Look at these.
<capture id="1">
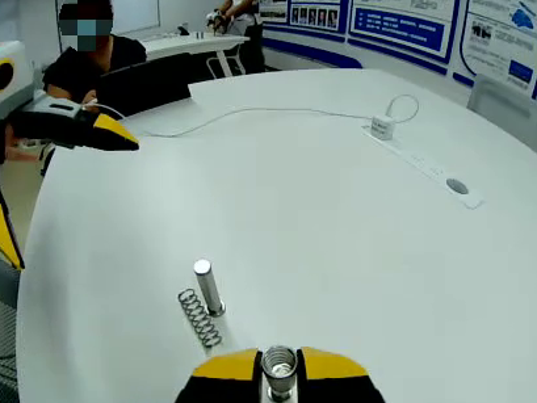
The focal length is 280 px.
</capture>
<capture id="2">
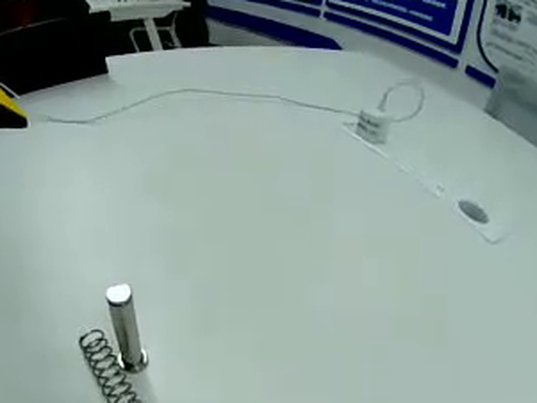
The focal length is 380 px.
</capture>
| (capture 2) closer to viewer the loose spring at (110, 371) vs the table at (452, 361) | the loose spring |
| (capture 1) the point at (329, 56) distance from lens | 2.84 m |
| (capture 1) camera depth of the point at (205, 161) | 0.39 m |
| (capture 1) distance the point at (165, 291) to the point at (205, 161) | 0.22 m |
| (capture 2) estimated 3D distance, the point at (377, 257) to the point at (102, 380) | 0.22 m |
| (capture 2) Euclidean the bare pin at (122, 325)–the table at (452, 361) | 0.21 m |
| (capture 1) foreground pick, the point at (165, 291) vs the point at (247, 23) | the point at (165, 291) |
